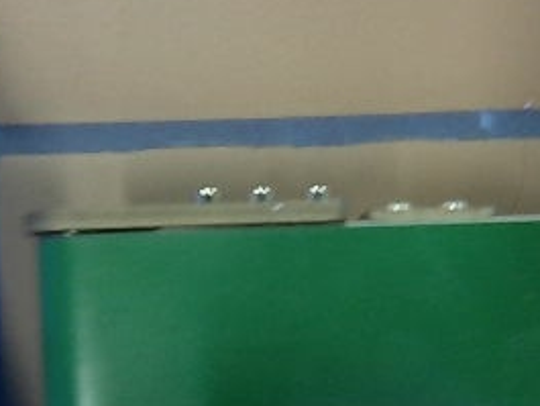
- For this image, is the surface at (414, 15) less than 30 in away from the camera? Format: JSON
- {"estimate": true}
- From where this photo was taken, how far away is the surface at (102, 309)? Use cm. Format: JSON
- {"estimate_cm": 23.9}
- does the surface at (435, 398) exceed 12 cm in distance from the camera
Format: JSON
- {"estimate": true}
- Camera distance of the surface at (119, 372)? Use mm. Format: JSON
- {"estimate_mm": 238}
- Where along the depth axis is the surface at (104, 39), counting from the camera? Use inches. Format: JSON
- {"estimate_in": 12.4}
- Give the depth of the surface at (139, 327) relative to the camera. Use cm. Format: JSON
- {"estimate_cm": 23.9}
